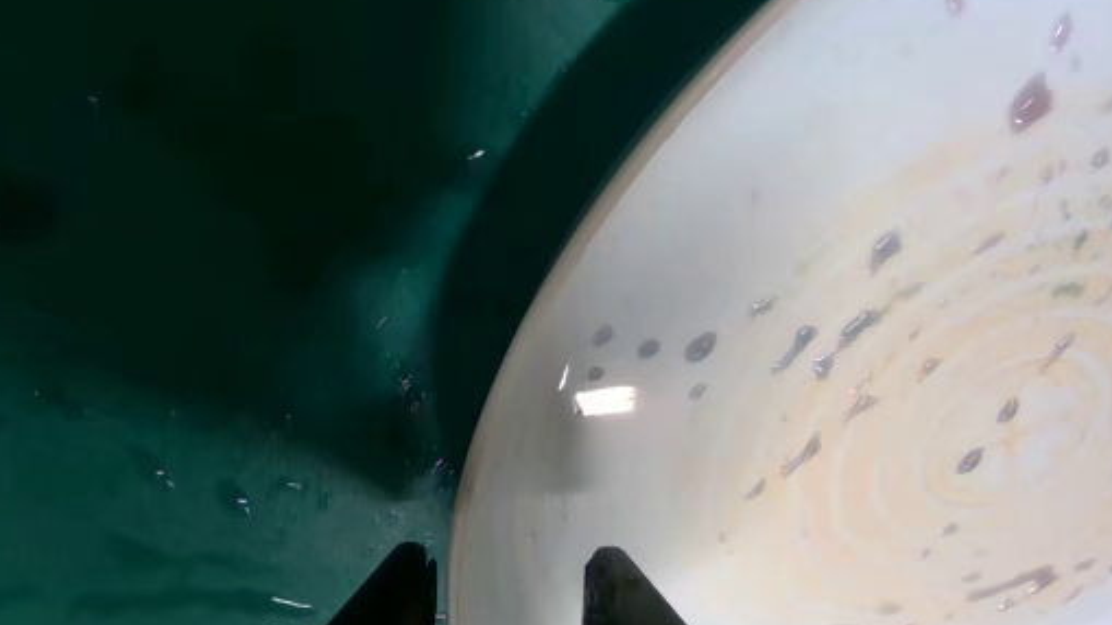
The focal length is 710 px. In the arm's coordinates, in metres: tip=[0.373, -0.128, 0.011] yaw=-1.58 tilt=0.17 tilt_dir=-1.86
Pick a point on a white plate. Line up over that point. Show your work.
White plate: at (907, 191)
Spot straight below the gripper: (491, 516)
Error right in the picture ~ 0.055 m
Error up in the picture ~ 0.048 m
Picture right, in the arm's axes = (cos(yaw), sin(yaw)) = (cos(-1.58), sin(-1.58)) = (-0.009, -1.000)
Picture up, in the arm's axes = (-sin(yaw), cos(yaw)) = (1.000, -0.009)
Move = error right * picture right + error up * picture up = 0.055 * (-0.009, -1.000) + 0.048 * (1.000, -0.009) = (0.048, -0.055) m
Goal = tip + move = (0.373, -0.128) + (0.048, -0.055) = (0.421, -0.183) m
Length of the move = sqrt(0.048**2 + (-0.055)**2) = 0.073 m
Already lined up (within 0.02 m)? 0.073 >= 0.02, so no
